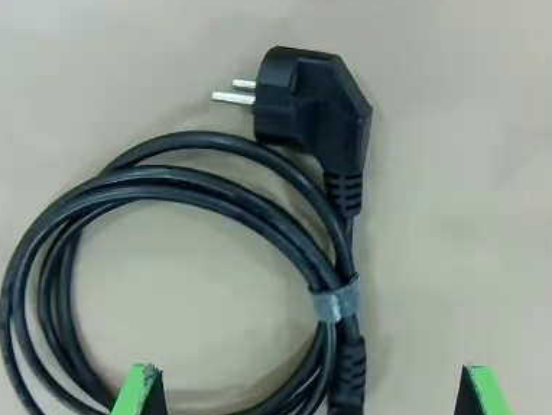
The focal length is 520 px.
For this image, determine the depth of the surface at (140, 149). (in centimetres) I'd estimate 19.6 centimetres.
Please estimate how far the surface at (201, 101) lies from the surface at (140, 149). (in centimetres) The distance is about 3.1 centimetres.
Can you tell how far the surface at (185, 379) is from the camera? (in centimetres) Its depth is about 23.1 centimetres.
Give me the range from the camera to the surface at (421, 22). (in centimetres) The surface at (421, 22) sits about 19.4 centimetres away.
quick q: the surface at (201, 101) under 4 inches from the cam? No
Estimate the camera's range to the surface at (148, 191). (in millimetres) Roughly 192 millimetres.
